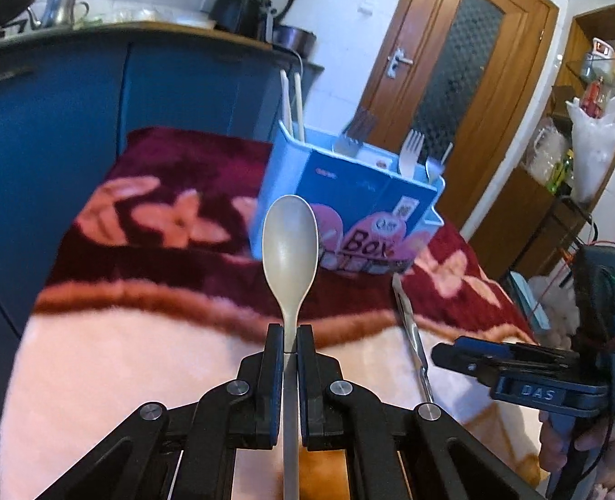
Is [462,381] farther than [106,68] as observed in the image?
No

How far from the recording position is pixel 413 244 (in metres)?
0.282

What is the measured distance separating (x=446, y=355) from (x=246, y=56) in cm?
93.6

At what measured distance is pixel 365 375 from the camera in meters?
0.190

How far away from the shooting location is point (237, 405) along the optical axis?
70 millimetres

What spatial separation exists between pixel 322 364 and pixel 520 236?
129.4 cm

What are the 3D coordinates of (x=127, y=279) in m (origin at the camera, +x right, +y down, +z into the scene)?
(-0.136, 0.022, 0.181)

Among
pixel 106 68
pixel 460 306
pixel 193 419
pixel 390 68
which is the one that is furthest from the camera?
pixel 390 68

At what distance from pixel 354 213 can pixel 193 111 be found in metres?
0.664

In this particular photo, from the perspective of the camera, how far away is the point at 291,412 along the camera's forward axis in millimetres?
101

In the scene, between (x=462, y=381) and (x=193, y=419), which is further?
(x=462, y=381)

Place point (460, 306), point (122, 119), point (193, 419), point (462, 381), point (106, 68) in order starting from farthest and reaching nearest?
point (122, 119), point (106, 68), point (460, 306), point (462, 381), point (193, 419)

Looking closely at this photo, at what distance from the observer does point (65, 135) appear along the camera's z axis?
0.330m

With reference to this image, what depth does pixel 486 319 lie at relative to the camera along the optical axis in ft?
0.979

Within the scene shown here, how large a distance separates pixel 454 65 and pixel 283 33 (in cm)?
89.7

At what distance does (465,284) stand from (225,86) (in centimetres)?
81.9

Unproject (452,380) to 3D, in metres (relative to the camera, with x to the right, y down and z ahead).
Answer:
(0.131, 0.114, 0.209)

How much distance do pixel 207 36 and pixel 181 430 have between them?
75.3 centimetres

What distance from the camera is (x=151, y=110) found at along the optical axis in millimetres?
516

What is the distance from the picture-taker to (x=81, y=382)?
0.113 meters

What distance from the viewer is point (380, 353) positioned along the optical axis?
0.210 m

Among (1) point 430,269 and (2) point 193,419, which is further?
(1) point 430,269

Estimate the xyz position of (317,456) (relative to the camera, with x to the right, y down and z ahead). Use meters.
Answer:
(0.008, 0.121, 0.134)
